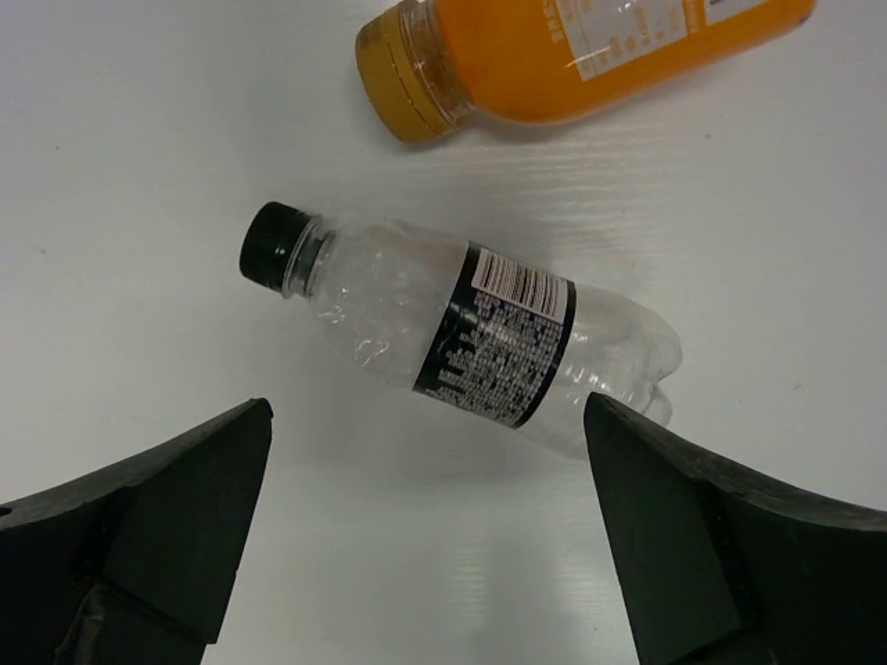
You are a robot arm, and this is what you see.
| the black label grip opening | 1.6in |
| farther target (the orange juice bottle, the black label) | The black label |
